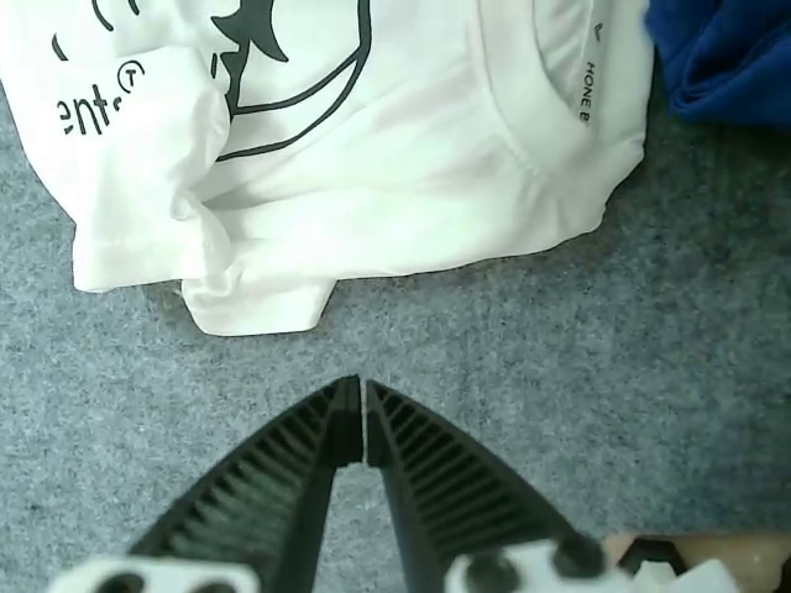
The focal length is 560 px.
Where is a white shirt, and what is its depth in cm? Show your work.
Position in the image: (260, 153)
Endpoints: (35, 167), (633, 167)
Size in the image = 633 − 35 = 598 px
Actual size ≈ 23.7 cm
Distance from the camera = focal length × actual size / size in the image = 560 × 23.7 / 598 = 22.2 cm
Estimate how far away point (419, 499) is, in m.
0.09
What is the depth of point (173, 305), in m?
0.24
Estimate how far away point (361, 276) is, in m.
0.21
